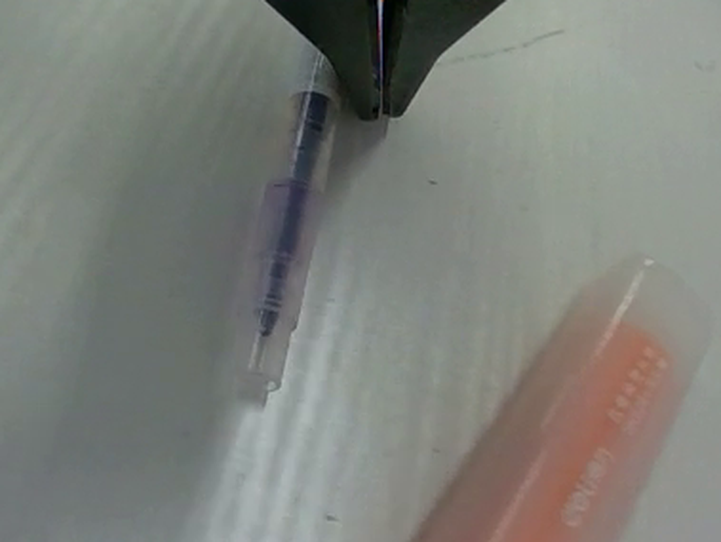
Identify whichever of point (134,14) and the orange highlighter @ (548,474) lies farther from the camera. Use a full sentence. Between the orange highlighter @ (548,474) and point (134,14), the one that lies farther from the camera is point (134,14).
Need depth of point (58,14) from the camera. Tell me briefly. The picture puts point (58,14) at a depth of 5.2 in.
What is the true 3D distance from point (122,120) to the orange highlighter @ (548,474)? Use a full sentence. The segment joining point (122,120) and the orange highlighter @ (548,474) has a length of 3.6 in.
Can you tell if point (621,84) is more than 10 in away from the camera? No.
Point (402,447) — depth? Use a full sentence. From the viewpoint of this photo, point (402,447) is 4.7 in away.
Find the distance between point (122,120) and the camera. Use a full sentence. The estimated depth of point (122,120) from the camera is 5.0 in.
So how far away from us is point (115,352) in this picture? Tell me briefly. In camera coordinates, point (115,352) has a depth of 4.4 in.
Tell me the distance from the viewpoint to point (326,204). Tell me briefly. The distance from the camera to point (326,204) is 5.3 in.
